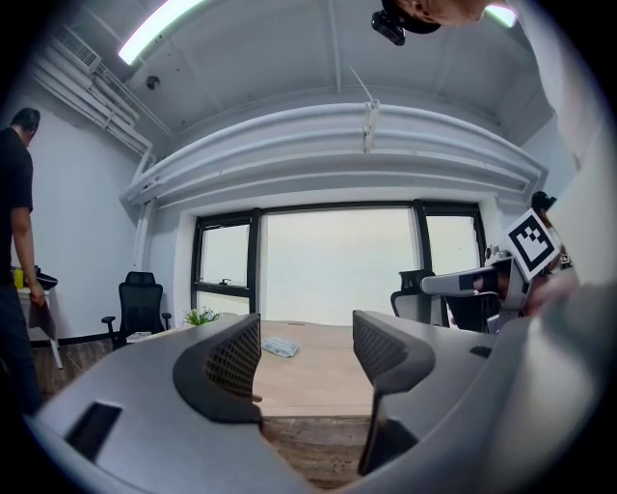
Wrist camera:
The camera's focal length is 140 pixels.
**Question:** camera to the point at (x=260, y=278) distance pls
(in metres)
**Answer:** approx. 1.458 m

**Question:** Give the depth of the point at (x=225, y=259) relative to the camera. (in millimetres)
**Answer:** approx. 1583 mm

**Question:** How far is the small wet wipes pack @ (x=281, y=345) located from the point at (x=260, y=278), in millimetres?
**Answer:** approx. 941 mm

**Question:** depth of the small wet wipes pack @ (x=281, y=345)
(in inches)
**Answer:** approx. 23.7 in

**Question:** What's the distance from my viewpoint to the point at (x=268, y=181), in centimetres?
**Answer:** approx. 123.8 cm

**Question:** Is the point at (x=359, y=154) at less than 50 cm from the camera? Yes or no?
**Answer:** no

